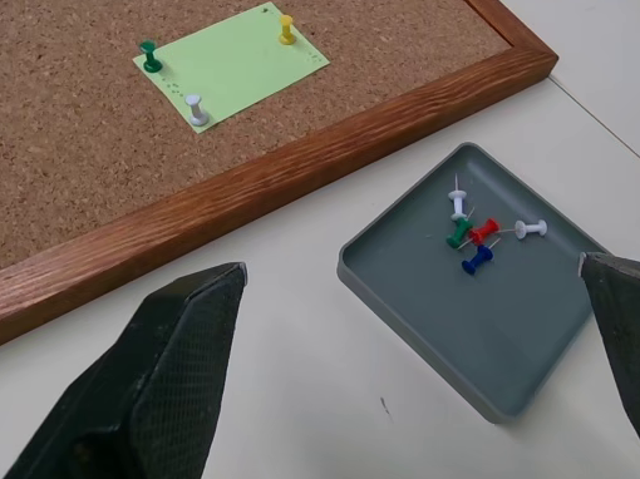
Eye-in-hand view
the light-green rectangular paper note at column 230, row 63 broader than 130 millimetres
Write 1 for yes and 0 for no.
0
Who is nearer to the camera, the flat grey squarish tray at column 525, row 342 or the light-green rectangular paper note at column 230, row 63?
the flat grey squarish tray
